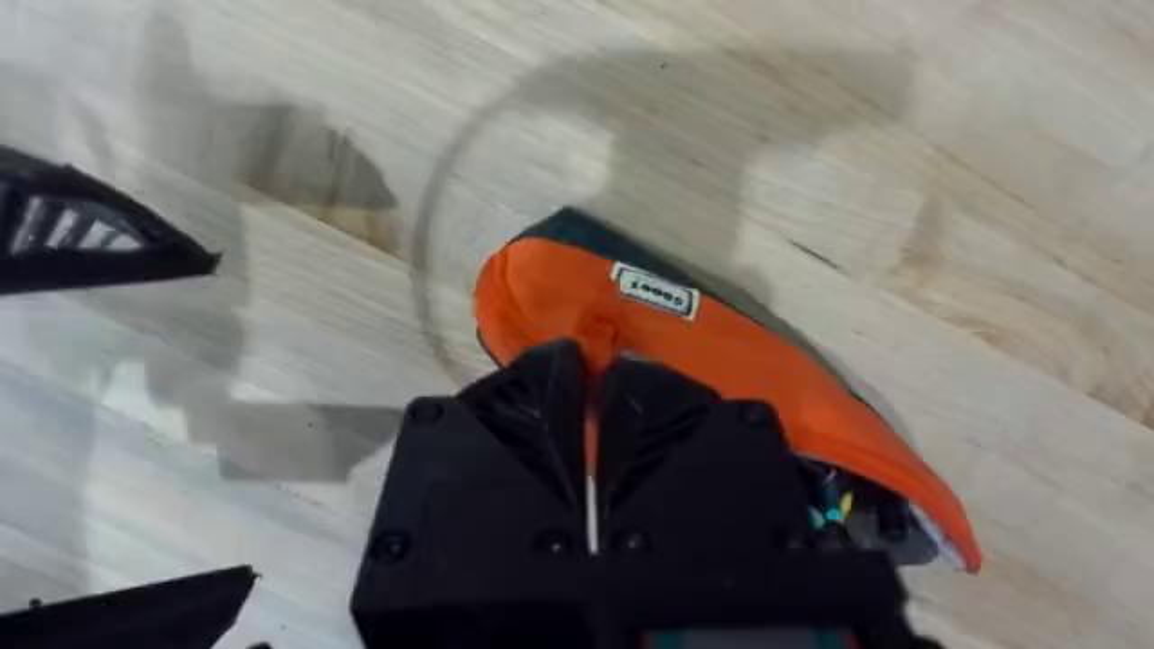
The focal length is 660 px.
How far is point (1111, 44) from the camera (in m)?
0.279
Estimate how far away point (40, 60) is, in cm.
29.0
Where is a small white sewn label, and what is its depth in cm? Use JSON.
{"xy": [655, 291], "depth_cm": 26.9}
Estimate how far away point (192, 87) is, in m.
0.291
